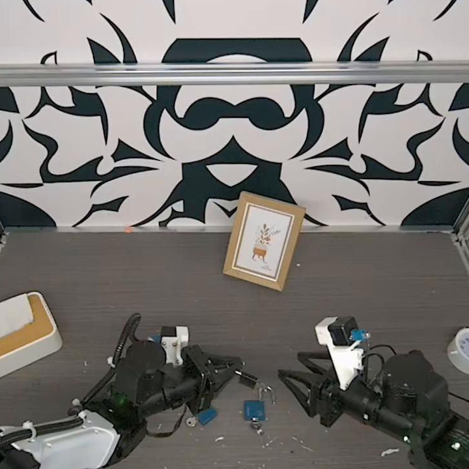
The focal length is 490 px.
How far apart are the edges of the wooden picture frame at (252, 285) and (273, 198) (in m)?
0.198
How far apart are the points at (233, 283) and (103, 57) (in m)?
0.536
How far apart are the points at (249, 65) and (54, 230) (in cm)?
64.4
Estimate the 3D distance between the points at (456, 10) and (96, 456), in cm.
94.9
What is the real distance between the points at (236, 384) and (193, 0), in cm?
70.8
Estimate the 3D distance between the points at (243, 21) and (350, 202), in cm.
52.1
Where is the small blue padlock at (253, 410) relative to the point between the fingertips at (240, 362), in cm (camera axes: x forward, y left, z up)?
10.1, -3.2, -10.6
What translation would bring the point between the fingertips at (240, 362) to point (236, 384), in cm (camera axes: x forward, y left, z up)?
13.7, -0.1, -6.5
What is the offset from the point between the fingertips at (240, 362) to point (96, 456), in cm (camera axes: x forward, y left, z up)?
-20.7, 19.4, -8.6
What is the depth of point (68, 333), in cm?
105.3
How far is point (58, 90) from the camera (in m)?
0.998
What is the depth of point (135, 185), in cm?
118.7
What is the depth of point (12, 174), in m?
1.147
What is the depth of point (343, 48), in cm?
94.0
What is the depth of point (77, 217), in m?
1.259
